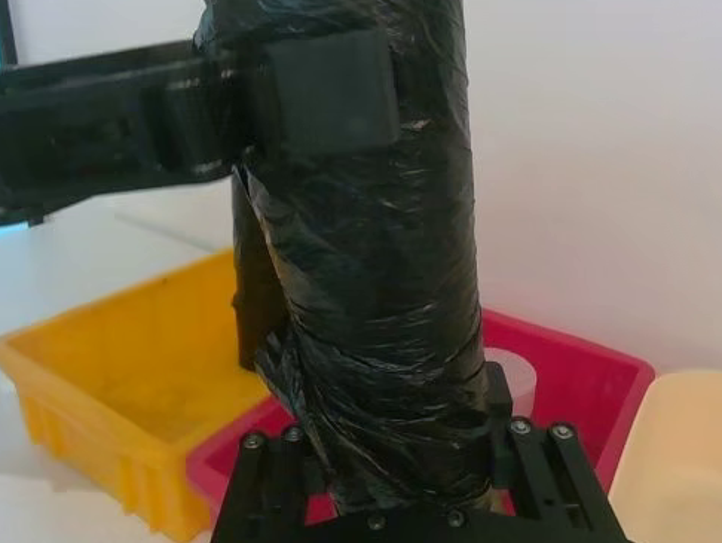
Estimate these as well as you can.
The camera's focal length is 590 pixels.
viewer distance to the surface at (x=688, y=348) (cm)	43
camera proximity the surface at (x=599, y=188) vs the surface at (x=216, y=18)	surface at (x=216, y=18)
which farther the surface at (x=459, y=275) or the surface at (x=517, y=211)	surface at (x=517, y=211)
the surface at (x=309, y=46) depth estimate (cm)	9
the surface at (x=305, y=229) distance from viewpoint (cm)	11
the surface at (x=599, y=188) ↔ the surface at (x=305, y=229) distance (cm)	37
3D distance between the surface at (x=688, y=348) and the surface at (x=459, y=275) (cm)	38
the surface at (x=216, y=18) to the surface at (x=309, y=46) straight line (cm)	2
